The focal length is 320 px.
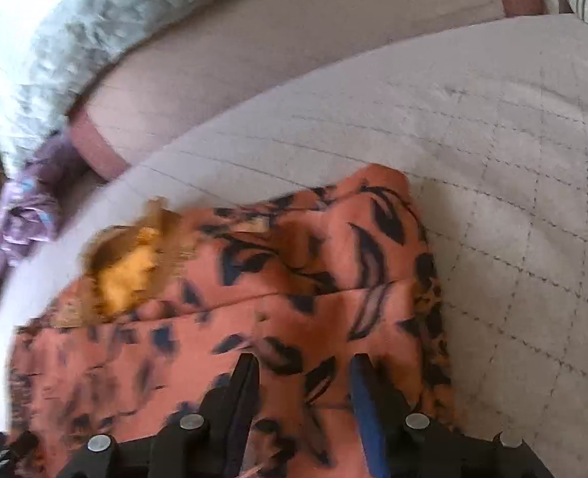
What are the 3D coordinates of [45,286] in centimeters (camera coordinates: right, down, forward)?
(-35.0, 5.6, 33.5)

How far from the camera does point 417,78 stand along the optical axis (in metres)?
0.24

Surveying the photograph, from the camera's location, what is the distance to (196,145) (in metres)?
0.34

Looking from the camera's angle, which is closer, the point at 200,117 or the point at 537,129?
the point at 537,129

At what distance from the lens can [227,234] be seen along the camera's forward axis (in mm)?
149

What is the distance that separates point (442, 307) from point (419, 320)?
3.1 cm

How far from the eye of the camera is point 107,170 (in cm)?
44.3

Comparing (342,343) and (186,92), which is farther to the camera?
(186,92)

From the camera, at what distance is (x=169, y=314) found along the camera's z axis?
17.1cm

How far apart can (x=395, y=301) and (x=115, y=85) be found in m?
0.44

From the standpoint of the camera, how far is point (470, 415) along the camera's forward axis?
9.7cm

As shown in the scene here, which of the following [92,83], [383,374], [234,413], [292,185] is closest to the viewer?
[234,413]

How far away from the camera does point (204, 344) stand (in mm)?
140

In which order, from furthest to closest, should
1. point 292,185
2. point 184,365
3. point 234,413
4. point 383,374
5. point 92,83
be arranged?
1. point 92,83
2. point 292,185
3. point 184,365
4. point 383,374
5. point 234,413

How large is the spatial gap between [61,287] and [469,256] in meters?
0.41

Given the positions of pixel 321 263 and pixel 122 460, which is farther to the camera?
pixel 321 263

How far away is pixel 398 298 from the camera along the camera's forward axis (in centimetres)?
11.1

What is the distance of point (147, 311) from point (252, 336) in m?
0.10

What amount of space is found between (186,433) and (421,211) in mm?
153

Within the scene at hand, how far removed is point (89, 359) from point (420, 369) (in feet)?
0.71

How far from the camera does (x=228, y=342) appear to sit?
5.20 inches

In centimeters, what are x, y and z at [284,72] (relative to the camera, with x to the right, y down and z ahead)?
(-1.3, -21.1, 35.8)

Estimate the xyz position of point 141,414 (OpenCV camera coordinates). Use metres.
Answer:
(-0.088, 0.096, 0.142)
